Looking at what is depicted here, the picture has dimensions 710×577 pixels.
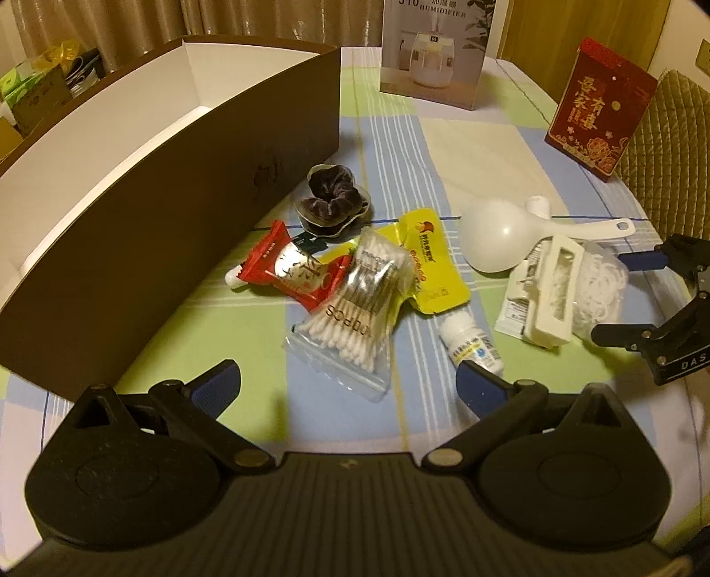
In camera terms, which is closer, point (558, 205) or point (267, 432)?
point (267, 432)

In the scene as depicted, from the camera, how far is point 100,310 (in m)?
0.159

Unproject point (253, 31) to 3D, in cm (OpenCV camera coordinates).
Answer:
(-42.9, -109.8, 106.3)

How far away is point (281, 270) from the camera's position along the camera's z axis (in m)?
0.217

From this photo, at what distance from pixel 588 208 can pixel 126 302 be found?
44.8 centimetres

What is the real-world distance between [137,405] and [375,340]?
0.144 meters

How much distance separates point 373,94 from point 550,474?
46.2 centimetres

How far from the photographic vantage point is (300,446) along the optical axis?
0.182 m

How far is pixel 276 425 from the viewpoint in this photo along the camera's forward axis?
0.188 meters

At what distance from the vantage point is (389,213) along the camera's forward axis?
0.281 m

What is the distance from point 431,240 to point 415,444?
0.147m

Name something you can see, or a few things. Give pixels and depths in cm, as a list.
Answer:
- brown box (186, 177): 16.8 cm
- red sachet (288, 275): 21.6 cm
- small white bottle (470, 346): 19.3 cm
- yellow pouch (430, 266): 23.7 cm
- counter (466, 146): 34.3 cm
- dark scrunchie (333, 199): 24.7 cm

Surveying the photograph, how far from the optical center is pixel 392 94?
40.0 cm

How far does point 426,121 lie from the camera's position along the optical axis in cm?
36.5

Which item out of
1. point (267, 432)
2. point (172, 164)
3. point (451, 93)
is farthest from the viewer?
point (451, 93)

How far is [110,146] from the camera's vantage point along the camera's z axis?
287 millimetres

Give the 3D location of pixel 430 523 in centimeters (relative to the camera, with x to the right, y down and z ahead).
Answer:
(1.2, 3.8, 4.2)

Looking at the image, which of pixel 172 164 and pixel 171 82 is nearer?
pixel 172 164
